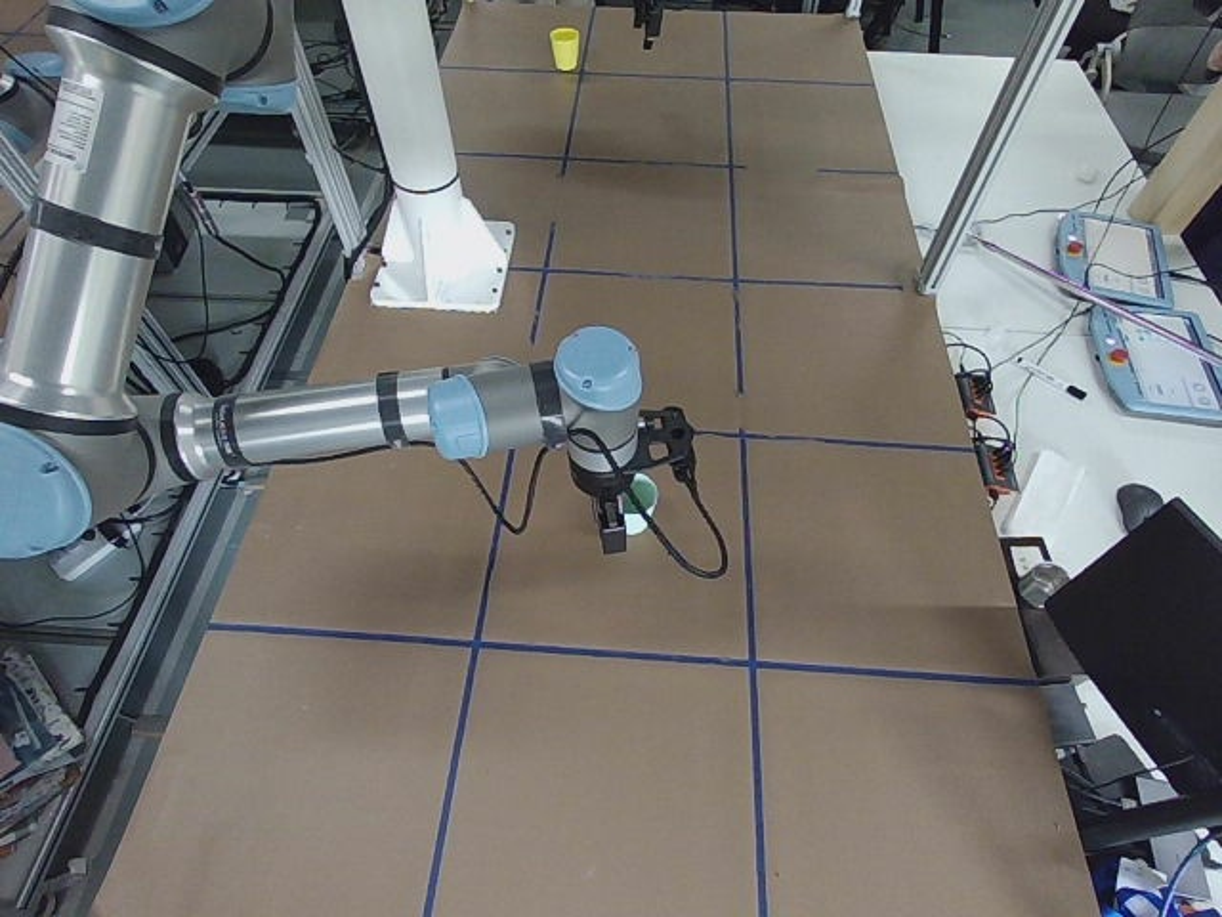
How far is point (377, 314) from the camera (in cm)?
140.1
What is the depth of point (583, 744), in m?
0.945
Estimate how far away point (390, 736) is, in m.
0.951
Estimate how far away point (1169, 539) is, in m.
0.774
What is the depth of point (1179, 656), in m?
0.797
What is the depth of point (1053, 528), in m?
1.232
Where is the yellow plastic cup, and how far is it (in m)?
(564, 39), 1.894 m
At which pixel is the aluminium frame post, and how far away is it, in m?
(1003, 142), 1.152 m
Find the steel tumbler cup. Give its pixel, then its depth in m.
(1039, 583), 1.084 m
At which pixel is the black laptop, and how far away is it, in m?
(1146, 618), 0.826 m
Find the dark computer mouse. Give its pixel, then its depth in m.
(1135, 501), 1.250 m
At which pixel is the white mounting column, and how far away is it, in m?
(434, 249), 1.359 m
